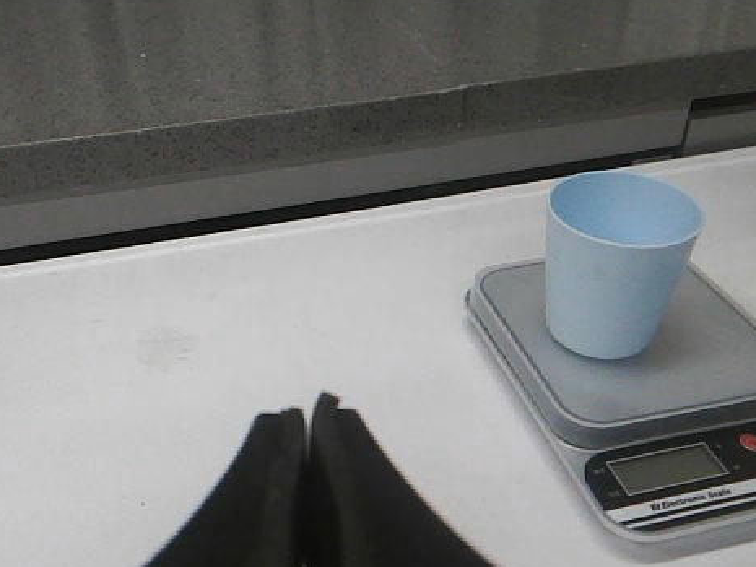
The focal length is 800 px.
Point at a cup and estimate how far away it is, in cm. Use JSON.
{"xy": [623, 229], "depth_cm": 45.1}
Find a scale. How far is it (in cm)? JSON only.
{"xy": [691, 436], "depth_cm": 41.6}
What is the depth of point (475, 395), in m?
0.475
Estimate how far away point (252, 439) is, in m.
0.112
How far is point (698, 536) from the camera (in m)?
0.388
